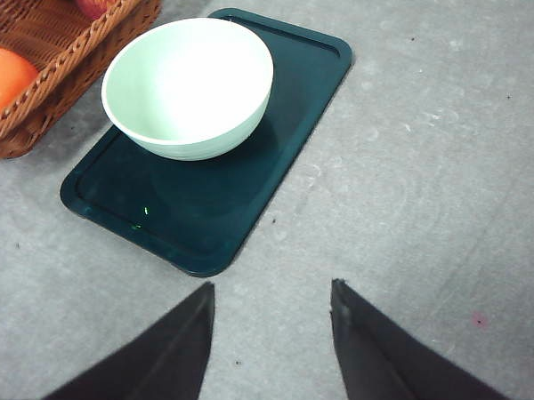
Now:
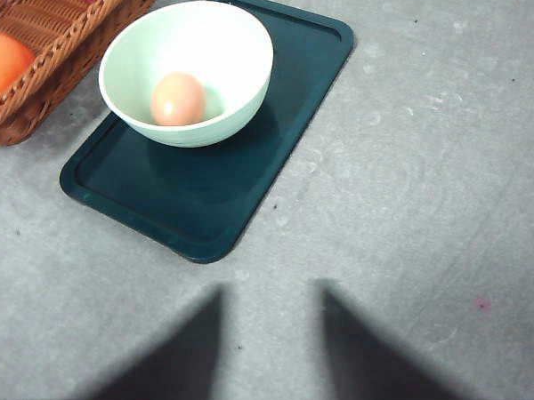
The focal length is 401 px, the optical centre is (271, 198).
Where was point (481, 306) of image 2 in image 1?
[479, 322]
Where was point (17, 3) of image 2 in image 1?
[21, 18]
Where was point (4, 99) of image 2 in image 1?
[6, 113]
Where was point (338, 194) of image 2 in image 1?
[337, 208]
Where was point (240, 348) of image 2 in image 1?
[239, 364]
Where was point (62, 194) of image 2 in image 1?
[62, 207]
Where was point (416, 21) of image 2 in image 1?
[412, 39]
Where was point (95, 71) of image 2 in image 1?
[97, 86]
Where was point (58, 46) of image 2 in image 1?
[61, 62]
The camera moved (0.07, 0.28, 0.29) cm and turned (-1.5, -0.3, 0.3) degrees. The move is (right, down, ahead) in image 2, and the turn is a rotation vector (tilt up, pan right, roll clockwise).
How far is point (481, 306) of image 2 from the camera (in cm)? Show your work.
Match in image 1: (479, 322)
Lens distortion: small
With the camera's turn undone = (479, 322) rotated by (1.5, 0.3, -0.3) degrees = (481, 310)
Disparity in y = 310 - 306 = 4 px, too small to triangulate
Estimated depth ≈ 27.0 cm
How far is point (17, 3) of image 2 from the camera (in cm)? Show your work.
Match in image 1: (21, 18)
Lens distortion: small
With the camera's turn undone = (21, 18) rotated by (1.5, 0.3, -0.3) degrees = (20, 7)
Disparity in y = 7 - 3 = 4 px, too small to triangulate
Estimated depth ≈ 43.5 cm
